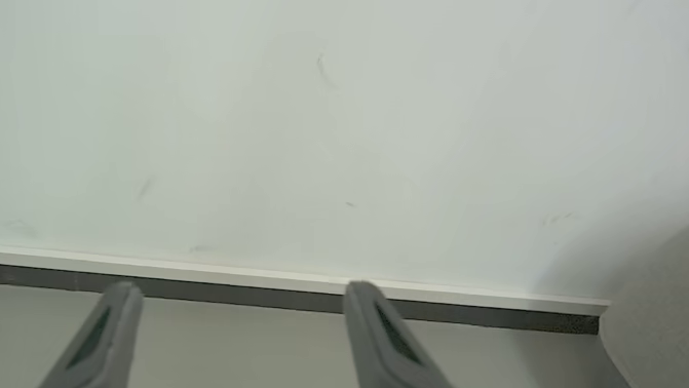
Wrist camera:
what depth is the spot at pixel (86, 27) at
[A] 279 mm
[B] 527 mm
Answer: B
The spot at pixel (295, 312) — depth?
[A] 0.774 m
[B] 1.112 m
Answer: A
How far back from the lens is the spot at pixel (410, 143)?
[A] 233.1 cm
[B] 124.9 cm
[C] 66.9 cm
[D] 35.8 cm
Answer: C
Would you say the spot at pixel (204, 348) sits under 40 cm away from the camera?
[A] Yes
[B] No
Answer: B
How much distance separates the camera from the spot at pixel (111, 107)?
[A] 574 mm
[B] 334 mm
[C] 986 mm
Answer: A
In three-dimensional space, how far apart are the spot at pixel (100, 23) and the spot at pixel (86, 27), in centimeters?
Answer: 1.6 cm
